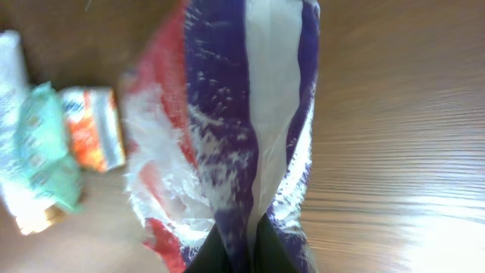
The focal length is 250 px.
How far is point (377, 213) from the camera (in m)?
0.17
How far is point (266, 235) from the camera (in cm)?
7.3
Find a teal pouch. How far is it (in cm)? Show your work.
Location: (51, 171)
Edges: (29, 95), (61, 208)
Size in pixels = √((61 − 29)² + (208 − 95)²) = 117 px
Physical size ≈ 11.1 cm
Depth = focal length × physical size ÷ size in pixels = 250 × 11.1 ÷ 117 = 23.7 cm
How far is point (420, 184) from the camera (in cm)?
15.7
